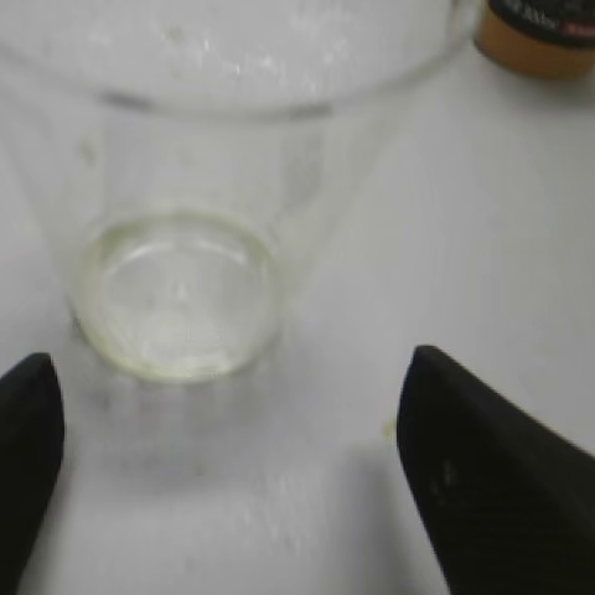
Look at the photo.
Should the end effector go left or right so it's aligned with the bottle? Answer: right
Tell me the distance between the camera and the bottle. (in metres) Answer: 0.223
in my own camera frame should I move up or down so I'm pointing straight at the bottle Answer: up
